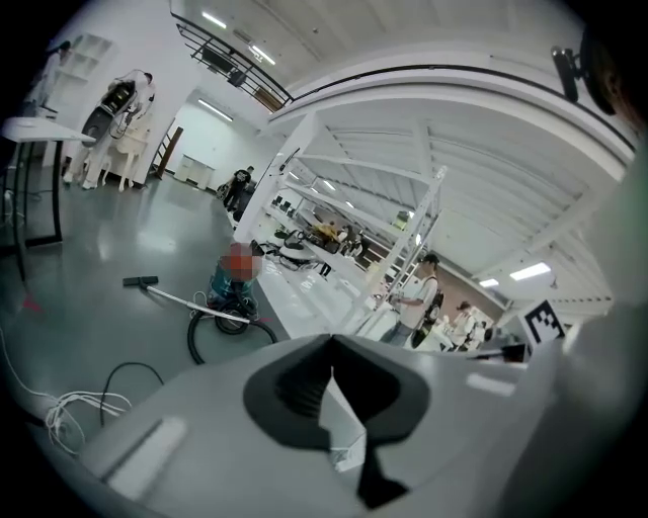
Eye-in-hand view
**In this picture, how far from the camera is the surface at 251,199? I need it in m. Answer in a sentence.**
The surface at 251,199 lies at roughly 2.154 meters from the camera.

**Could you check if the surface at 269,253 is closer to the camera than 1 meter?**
Nope.

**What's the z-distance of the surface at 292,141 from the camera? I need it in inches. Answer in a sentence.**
From where the picture was taken, the surface at 292,141 is about 76.5 inches away.

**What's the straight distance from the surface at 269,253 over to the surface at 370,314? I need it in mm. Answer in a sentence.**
As the crow flies, the surface at 269,253 to the surface at 370,314 is 1243 millimeters.

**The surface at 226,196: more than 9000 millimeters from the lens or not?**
Nope.

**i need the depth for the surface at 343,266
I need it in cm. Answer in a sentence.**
In this image, the depth of the surface at 343,266 is roughly 117.1 centimeters.

